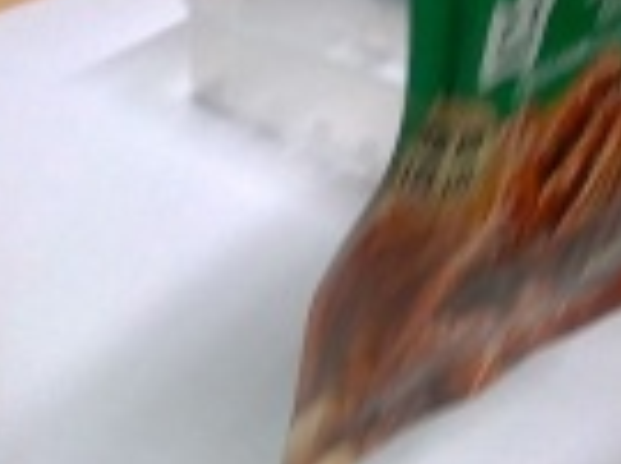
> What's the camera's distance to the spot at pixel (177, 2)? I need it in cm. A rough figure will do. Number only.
59
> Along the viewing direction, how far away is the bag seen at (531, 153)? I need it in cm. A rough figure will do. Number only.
22
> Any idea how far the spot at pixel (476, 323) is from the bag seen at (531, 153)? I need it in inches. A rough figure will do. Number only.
2
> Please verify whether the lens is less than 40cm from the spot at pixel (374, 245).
Yes.
